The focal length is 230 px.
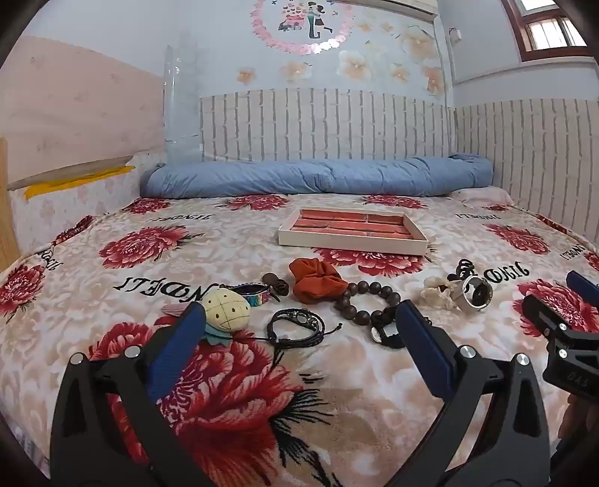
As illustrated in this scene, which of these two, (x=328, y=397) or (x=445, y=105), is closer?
(x=328, y=397)

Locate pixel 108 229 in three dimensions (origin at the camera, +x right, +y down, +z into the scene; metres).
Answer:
(-0.704, -0.033, 0.639)

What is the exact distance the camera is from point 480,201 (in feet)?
2.995

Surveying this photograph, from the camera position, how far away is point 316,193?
1070 millimetres

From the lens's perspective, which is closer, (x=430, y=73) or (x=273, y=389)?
(x=273, y=389)

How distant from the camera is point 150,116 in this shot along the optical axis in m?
1.027

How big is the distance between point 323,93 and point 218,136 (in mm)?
734

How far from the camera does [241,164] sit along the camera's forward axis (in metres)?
1.119

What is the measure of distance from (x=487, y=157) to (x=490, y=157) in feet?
0.101

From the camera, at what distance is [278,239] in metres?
0.508

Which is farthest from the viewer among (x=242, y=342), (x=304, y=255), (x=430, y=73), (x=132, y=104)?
(x=430, y=73)

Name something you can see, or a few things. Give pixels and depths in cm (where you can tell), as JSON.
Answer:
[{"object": "brown bead bracelet", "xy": [369, 299]}, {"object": "cream plush charm", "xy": [227, 309], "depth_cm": 24.6}, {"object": "black cord bracelet", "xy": [296, 327]}, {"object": "silver watch", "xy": [474, 294], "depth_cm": 29.1}, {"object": "colourful bangle", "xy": [255, 294]}, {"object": "orange scrunchie", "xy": [316, 279], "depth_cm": 31.1}]

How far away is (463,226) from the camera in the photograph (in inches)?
24.66

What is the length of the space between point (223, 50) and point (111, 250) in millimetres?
1451

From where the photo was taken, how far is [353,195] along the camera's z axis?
1038mm

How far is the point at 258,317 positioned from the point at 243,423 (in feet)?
0.515

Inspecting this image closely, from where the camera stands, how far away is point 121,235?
586 millimetres

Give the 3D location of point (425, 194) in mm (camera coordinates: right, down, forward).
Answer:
(646, -222, 1044)
